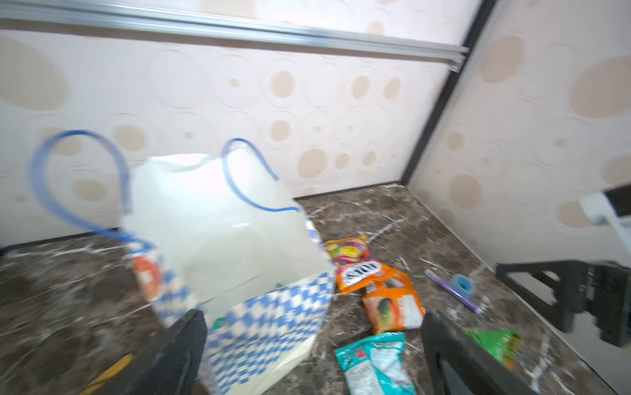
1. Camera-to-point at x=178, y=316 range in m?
0.202 m
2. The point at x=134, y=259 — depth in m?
0.214 m
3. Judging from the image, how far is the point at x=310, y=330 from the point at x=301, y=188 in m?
0.497 m
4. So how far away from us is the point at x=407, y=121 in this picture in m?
0.756 m
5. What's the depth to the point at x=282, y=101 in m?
0.557 m
